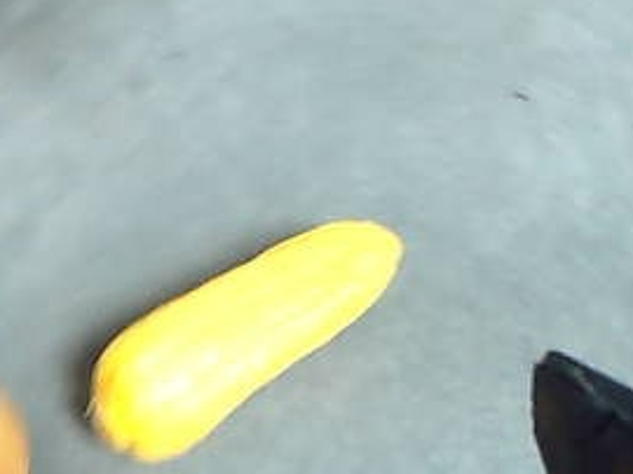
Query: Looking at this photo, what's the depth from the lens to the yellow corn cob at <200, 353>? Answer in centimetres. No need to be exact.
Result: Close to 35 centimetres.
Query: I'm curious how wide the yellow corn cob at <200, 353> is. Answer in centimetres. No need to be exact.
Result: That'd be about 4 centimetres.
